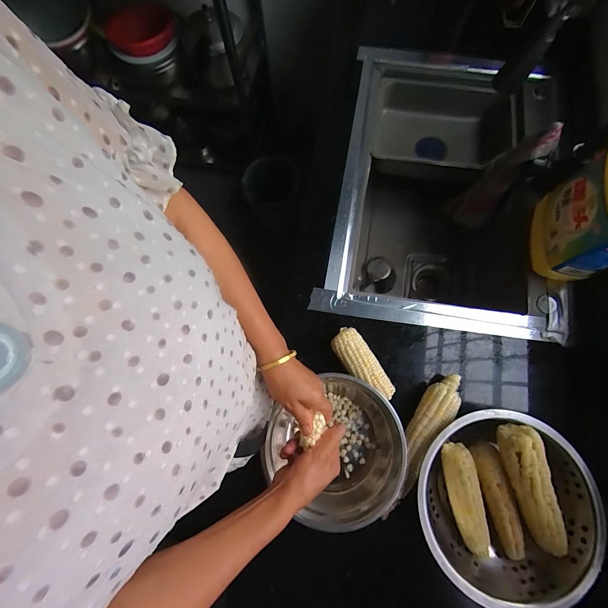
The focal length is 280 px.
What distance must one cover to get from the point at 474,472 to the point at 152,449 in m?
0.500

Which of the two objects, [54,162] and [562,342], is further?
[562,342]

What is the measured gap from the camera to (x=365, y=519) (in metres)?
0.421

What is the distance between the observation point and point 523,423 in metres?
0.446

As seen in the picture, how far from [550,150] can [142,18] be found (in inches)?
61.28

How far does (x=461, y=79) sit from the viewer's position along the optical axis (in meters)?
0.714

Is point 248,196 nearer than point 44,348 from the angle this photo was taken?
No

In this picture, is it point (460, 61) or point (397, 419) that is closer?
point (397, 419)

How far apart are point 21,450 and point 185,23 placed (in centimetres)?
156.7

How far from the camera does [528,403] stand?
0.510 meters

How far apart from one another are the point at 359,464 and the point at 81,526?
0.458 meters

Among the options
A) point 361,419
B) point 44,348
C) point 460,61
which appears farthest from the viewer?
point 460,61

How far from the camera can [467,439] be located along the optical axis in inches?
19.39

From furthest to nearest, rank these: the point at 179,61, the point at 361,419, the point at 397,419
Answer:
the point at 179,61, the point at 361,419, the point at 397,419

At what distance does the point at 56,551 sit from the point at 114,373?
75mm

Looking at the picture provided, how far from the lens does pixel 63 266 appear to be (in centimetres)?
13.4

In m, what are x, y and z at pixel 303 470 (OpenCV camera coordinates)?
(-0.001, 0.212, 0.355)

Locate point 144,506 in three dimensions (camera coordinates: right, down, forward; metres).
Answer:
(-0.087, 0.111, 0.152)

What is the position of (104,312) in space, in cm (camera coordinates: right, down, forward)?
(-10.7, 0.5, 14.8)

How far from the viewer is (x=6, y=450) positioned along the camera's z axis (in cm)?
10.8

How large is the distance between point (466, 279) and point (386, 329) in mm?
379

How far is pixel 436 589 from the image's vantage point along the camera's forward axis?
725mm

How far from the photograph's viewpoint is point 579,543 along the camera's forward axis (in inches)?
16.59
